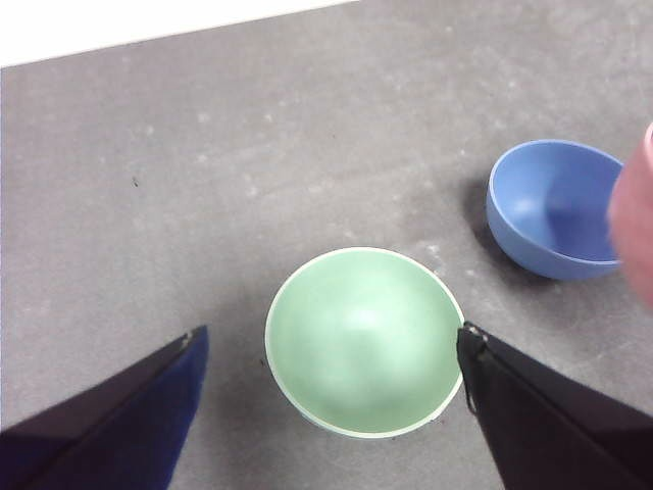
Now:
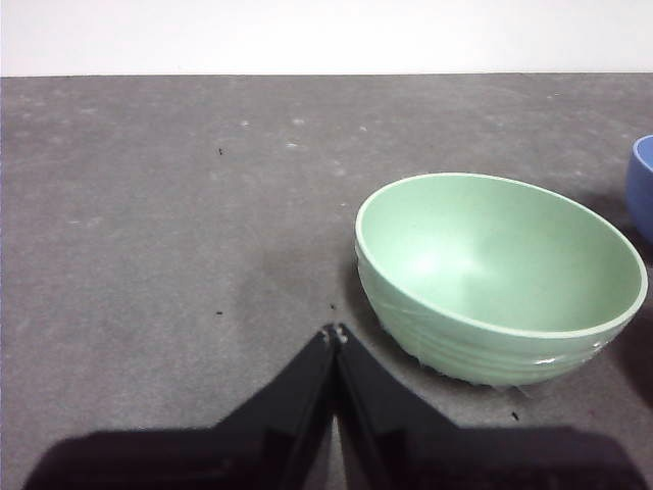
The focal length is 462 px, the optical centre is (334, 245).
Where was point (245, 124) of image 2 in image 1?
[151, 131]
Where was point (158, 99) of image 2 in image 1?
[53, 106]
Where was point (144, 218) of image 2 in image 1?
[88, 293]
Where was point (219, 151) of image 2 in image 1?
[134, 182]
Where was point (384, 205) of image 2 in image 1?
[286, 298]
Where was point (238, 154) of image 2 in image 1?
[153, 184]
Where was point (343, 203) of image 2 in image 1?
[259, 236]
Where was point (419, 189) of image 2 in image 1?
[314, 269]
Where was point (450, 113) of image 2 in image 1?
[351, 77]
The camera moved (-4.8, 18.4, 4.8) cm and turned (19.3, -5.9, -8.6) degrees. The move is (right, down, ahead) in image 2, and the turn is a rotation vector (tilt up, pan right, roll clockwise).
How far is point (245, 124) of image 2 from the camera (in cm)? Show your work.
Match in image 1: (151, 131)
Lens distortion: small
With the camera's turn undone = (151, 131) rotated by (-19.3, 5.9, 8.6) degrees = (216, 269)
Shift in y = 269 − 124 = 145 px
Pixels from centre = 269 − 245 = 24 px
Depth = (focal length × move down − pixels from centre × move ahead) ÷ shift = (462 × 18.4 − 24 × 4.8) ÷ 145 = (8500.8 − 115.2) ÷ 145 = 8385.6 ÷ 145 = 57.8 cm
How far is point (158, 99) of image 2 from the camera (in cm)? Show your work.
Match in image 1: (53, 106)
Lens distortion: small
With the camera's turn undone = (53, 106) rotated by (-19.3, 5.9, 8.6) degrees = (137, 235)
Shift in y = 235 − 99 = 136 px
Pixels from centre = 235 − 245 = -10 px
Depth = (focal length × move down − pixels from centre × move ahead) ÷ shift = (462 × 18.4 − (-10) × 4.8) ÷ 136 = (8500.8 − (-48)) ÷ 136 = 8548.8 ÷ 136 = 62.9 cm
